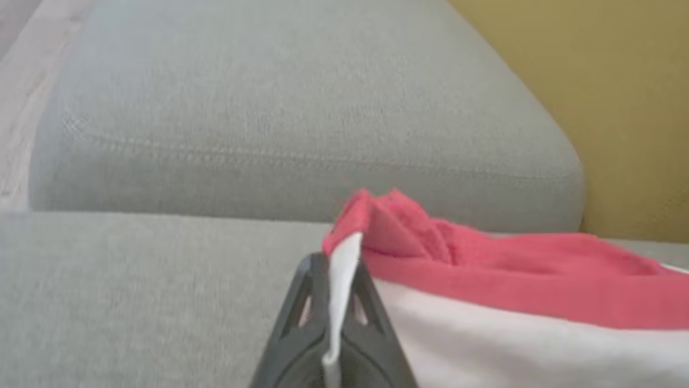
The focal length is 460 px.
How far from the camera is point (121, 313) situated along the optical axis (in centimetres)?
19.4

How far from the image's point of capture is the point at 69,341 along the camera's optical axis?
17.8 cm

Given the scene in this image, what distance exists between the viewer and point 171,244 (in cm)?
24.0

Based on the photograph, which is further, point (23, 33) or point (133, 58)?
point (23, 33)

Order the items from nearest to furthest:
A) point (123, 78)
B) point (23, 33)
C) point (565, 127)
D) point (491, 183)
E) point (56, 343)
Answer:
point (56, 343)
point (123, 78)
point (491, 183)
point (565, 127)
point (23, 33)

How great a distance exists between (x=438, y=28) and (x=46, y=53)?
894mm

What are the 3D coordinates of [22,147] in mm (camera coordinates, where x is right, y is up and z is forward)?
(-565, 83, 776)

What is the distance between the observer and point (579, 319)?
12.2 centimetres

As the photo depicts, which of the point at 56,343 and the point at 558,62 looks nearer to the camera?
the point at 56,343

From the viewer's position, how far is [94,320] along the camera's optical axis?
18.8 centimetres

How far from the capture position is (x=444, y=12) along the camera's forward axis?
724 mm

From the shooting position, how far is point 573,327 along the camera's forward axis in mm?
119

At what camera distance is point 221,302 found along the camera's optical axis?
0.212 m

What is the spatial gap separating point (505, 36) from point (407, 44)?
0.893 ft

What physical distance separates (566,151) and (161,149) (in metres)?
0.419

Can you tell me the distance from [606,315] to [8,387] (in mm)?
204

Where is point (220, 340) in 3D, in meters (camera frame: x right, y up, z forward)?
(-0.055, -0.065, 0.194)

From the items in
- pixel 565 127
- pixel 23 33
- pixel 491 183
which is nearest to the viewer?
pixel 491 183

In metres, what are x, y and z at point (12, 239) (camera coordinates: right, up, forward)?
(-0.166, -0.022, 0.217)

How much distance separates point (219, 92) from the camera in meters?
0.391

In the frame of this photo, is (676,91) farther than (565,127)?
No

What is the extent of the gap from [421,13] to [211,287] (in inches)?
21.89

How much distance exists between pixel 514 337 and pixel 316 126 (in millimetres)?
309
